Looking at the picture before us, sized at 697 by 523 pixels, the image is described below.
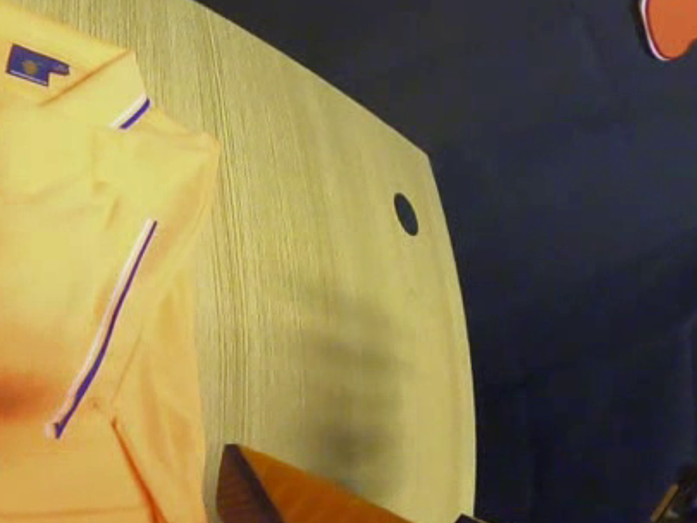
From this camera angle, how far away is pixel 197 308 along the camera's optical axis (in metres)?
0.327

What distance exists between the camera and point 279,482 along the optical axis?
0.133 meters

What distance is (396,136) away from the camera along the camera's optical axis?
2.245 feet

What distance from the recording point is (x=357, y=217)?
531 mm

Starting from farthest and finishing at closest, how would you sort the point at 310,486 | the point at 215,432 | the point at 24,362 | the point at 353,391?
the point at 353,391, the point at 215,432, the point at 24,362, the point at 310,486

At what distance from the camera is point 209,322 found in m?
0.332

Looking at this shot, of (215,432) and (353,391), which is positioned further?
(353,391)

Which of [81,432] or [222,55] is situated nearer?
[81,432]

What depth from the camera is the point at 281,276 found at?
1.332 feet

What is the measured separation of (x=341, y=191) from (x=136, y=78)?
9.55 inches

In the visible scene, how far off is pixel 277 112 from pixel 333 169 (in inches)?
3.27

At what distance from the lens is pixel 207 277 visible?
1.119 ft

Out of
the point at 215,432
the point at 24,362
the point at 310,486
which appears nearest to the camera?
the point at 310,486

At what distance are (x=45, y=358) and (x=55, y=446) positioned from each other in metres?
0.051

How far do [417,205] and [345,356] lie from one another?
288mm

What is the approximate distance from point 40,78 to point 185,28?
0.181 meters

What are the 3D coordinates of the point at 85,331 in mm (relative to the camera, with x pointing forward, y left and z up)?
(254, 131, -42)

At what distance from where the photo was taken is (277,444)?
35.3cm

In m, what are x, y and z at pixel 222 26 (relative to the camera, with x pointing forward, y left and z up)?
(0.458, 0.099, 0.244)

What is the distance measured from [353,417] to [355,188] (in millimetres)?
249

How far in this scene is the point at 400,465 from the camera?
0.472m

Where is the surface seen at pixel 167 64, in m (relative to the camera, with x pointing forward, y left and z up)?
(0.379, 0.128, 0.171)
